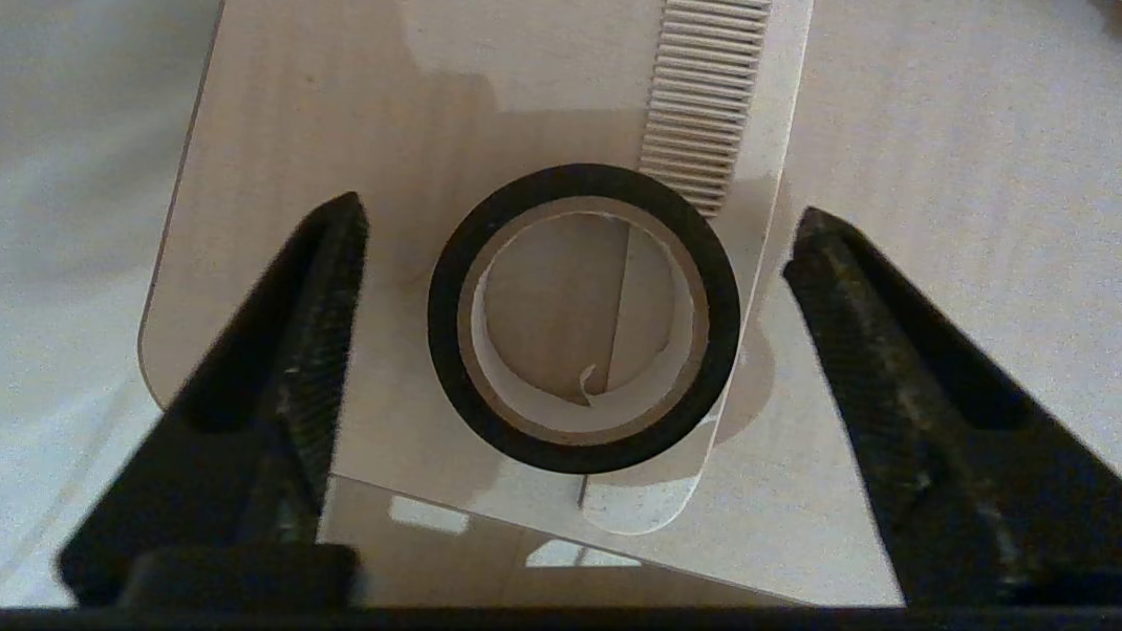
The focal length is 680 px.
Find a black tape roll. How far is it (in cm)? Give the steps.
Position in the image: (570, 181)
Opposite edges: (428, 318), (739, 318)
Size in pixels = 739 − 428 = 311 px
Actual size ≈ 4.9 cm
Distance from the camera = focal length × actual size / size in pixels = 680 × 4.9 / 311 = 10.7 cm
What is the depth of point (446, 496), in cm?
14.4
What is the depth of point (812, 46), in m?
0.131
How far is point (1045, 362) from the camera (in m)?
0.141
